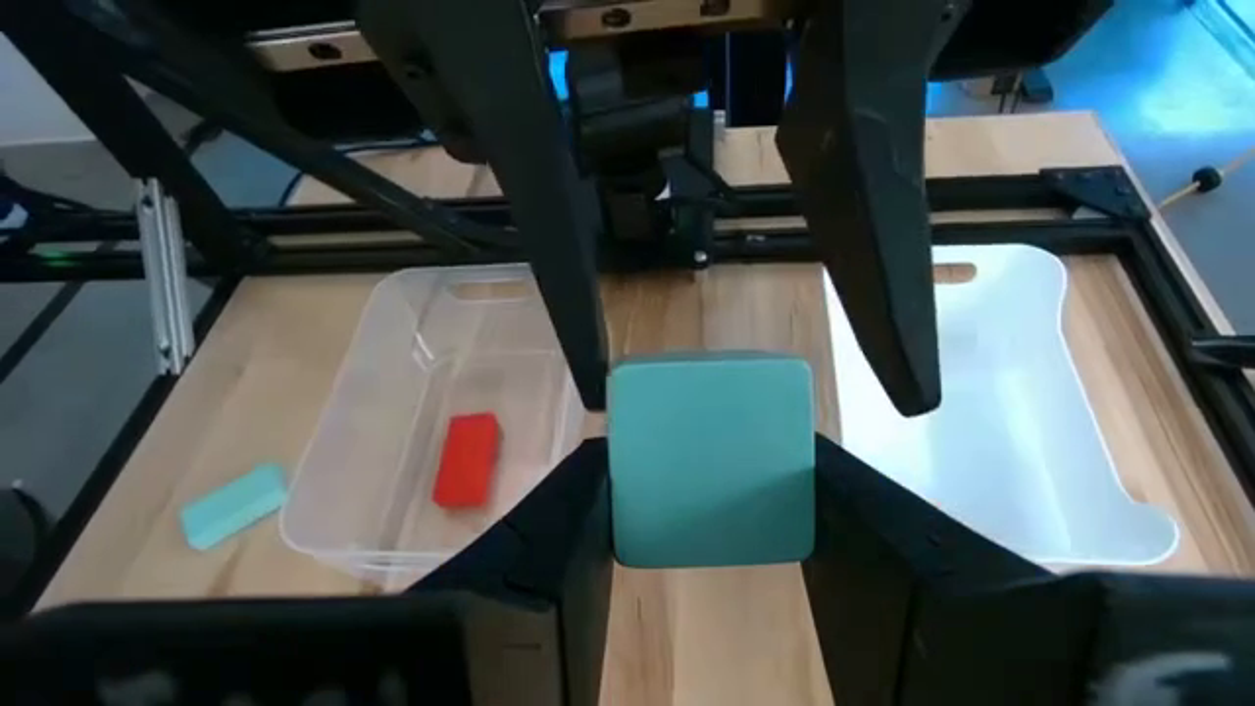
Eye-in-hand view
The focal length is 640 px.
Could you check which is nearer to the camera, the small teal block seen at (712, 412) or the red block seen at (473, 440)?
It's the small teal block.
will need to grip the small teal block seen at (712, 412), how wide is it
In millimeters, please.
Maybe 29 millimeters.
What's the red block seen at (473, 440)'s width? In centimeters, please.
About 3.5 centimeters across.
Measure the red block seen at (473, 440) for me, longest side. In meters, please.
Probably 0.062 meters.
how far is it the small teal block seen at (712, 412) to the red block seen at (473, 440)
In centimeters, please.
About 34.9 centimeters, straight-line.
